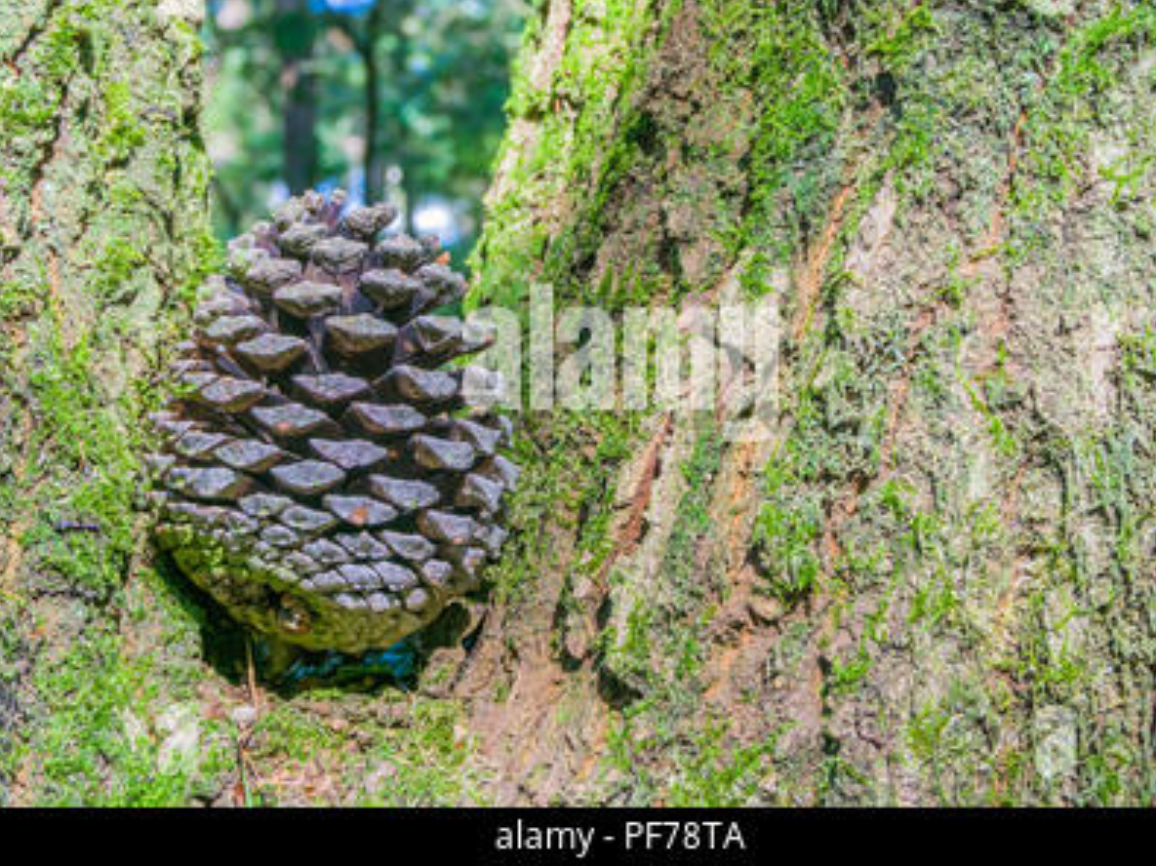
At what distance from the camera does the pine cone seen at <332, 434> appear (mm)? Use a full sentence. -> The distance between the lens and the pine cone seen at <332, 434> is 319 millimeters.
Could you tell me how far apart the point at <1139, 206> and the pine cone seen at <332, 434> really are (mm)? Use a full sentence. -> Going straight from the point at <1139, 206> to the pine cone seen at <332, 434> covers 190 millimeters.
Kindly provide the distance between the point at <671, 250> and the point at <74, 387>. Give it in mm. Use a full sentence. -> From the point at <671, 250> to the point at <74, 387> it is 145 millimeters.
Distance of the point at <74, 387> from the lens (mm)? Use a full sentence. -> Measured from the camera, the point at <74, 387> is 325 millimeters away.
How far does the point at <671, 250> lie from the point of view of this shot (mm)? Use a full sentence. -> The point at <671, 250> lies at roughly 333 millimeters from the camera.
Camera-to-point at <894, 694> range (mm)? Use a full sentence. -> The z-distance from the camera to the point at <894, 694> is 291 millimeters.
